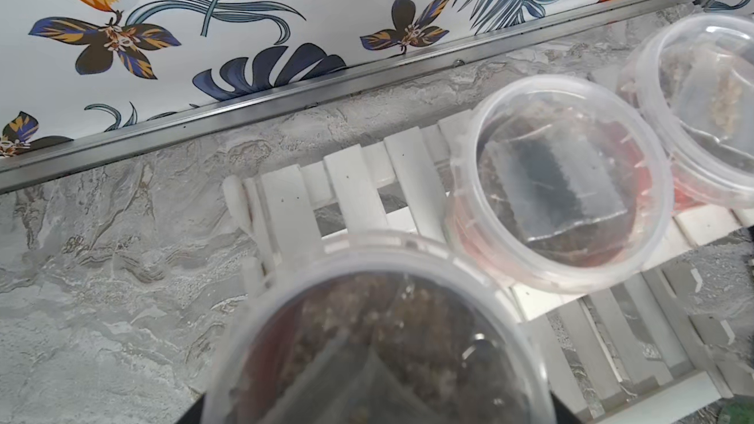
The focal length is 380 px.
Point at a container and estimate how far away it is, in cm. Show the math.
Pixel: (559, 214)
Opposite edges: (453, 173), (672, 194)
Size in pixels = sqrt((672 - 453)^2 + (194 - 173)^2) = 220 px
Actual size: about 6.8 cm
Depth = focal length * actual size / size in pixels = 380 * 6.8 / 220 = 11.7 cm
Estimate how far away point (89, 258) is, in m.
0.440
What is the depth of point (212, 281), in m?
0.437
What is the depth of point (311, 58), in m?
0.513
